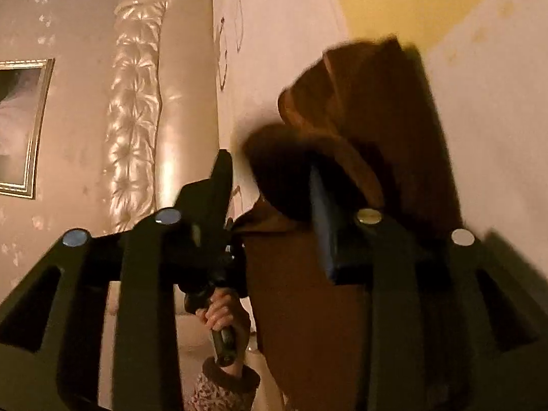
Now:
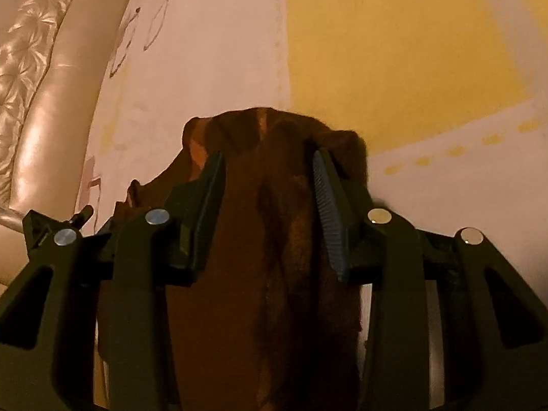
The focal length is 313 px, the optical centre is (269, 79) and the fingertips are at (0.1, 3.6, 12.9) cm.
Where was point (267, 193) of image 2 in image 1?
[346, 132]
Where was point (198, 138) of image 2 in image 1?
[290, 106]
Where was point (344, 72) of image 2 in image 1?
out of view
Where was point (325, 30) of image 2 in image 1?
out of view
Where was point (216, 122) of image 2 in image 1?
[297, 85]
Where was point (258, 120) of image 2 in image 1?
[325, 65]
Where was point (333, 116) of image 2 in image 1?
[382, 29]
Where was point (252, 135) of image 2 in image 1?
[326, 82]
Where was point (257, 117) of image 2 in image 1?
[324, 63]
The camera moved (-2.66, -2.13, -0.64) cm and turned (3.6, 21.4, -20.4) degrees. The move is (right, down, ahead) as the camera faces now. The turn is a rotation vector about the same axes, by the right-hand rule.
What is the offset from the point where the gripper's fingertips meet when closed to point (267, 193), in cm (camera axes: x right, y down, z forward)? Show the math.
In image 1: (346, 132)
Lens distortion: small
Without the rotation = (346, 132) rotated by (-3.6, -21.4, 20.4) degrees = (203, 155)
Parallax in x = 203 - 267 = -64 px
Pixels from centre = 203 - 269 = -66 px
Depth = (focal length * move right - pixels from centre * move ahead) / parallax = (313 * (-2.66) - (-66) * (-0.64)) / (-64) = (-832.58 - 42.24) / (-64) = -874.82 / (-64) = 13.7 cm
Right of the camera: about -0.1 cm
Down from the camera: about 5.2 cm
From the fingertips = (right, down, depth) - fingertips = (-0.1, 5.2, 13.7) - (0.1, 3.6, 12.9) = (-0.2, 1.6, 0.8) cm
Would closing now pinch that exact spot? maybe
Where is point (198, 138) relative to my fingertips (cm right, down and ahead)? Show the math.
In image 1: (290, 106)
Lens distortion: small
Without the rotation = (290, 106) rotated by (-3.6, -21.4, 20.4) degrees = (157, 112)
Parallax in x = 157 - 198 = -41 px
Pixels from centre = 157 - 269 = -112 px
Depth = (focal length * move right - pixels from centre * move ahead) / parallax = (313 * (-2.66) - (-112) * (-0.64)) / (-41) = (-832.58 - 71.68) / (-41) = -904.26 / (-41) = 22.1 cm
Right of the camera: about -5.2 cm
Down from the camera: about 4.3 cm
From the fingertips = (right, down, depth) - fingertips = (-5.2, 4.3, 22.1) - (0.1, 3.6, 12.9) = (-5.3, 0.7, 9.2) cm
Would closing now pinch that exact spot? no
